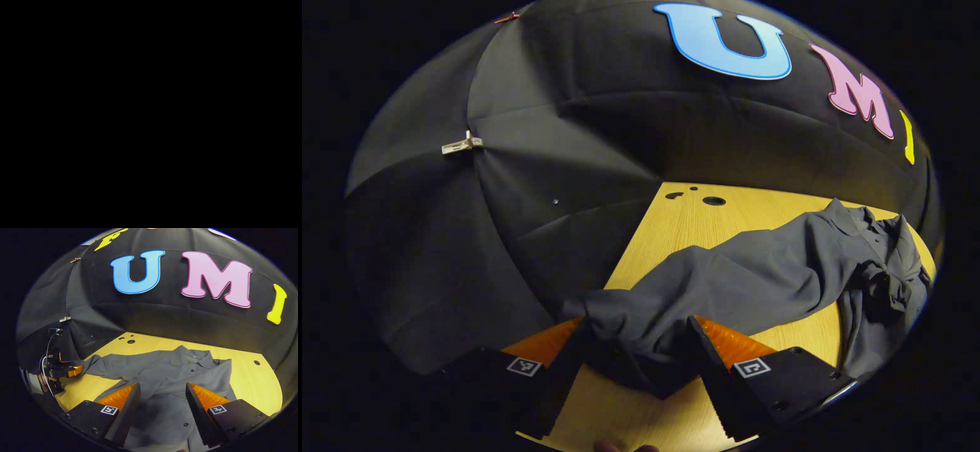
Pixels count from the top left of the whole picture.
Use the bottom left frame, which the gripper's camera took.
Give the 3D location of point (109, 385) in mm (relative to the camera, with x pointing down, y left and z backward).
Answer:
(196, 162, -333)

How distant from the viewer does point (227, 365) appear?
0.31m

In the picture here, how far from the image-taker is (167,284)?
1.360 feet

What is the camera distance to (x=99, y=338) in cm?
71.1

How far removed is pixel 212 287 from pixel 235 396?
1.759ft

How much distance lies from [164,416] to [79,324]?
29.90 inches

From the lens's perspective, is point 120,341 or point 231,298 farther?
point 120,341

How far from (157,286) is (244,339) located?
627mm

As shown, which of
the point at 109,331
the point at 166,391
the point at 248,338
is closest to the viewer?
the point at 166,391

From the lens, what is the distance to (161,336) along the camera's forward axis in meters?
0.67

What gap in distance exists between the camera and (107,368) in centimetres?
40.8

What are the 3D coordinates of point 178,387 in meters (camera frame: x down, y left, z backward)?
(0.172, -0.091, -0.278)

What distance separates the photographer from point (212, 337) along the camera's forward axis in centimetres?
51.2

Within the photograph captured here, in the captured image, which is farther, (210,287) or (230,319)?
(230,319)

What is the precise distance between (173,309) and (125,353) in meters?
0.37

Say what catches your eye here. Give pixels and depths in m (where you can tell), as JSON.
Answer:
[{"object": "wooden table", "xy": [255, 377]}, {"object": "square black-and-white marker tags", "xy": [109, 410], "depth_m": 0.064}, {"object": "grey shirt", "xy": [162, 374], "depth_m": 0.382}]

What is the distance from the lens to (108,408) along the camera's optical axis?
0.217 feet

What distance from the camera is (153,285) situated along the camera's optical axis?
43.7cm
